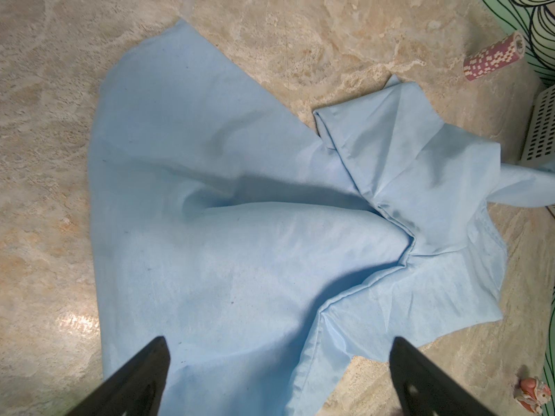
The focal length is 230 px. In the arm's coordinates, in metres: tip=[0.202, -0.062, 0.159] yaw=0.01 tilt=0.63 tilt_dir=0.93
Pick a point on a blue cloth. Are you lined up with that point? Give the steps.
Blue cloth: pixel (284, 246)
Where the gripper would land, going straight down: (221, 279)
Gap right in the image ≈ 0.058 m
Gap up in the image ≈ 0.024 m
Image right, in the arm's axes = (cos(yaw), sin(yaw)) = (cos(0.01), sin(0.01)) = (1.000, 0.010)
Image up, in the arm's axes = (-sin(yaw), cos(yaw)) = (-0.010, 1.000)
Move = gap right × image right + gap up × image up = 0.058 × (1.000, 0.010) + 0.024 × (-0.010, 1.000) = (0.058, 0.025) m
Goal = tip + move = (0.202, -0.062) + (0.058, 0.025) = (0.260, -0.037) m
Length of the move = √(0.058² + 0.025²) = 0.063 m
Lined up (within 0.02 m)? 0.063 ≥ 0.02, so no
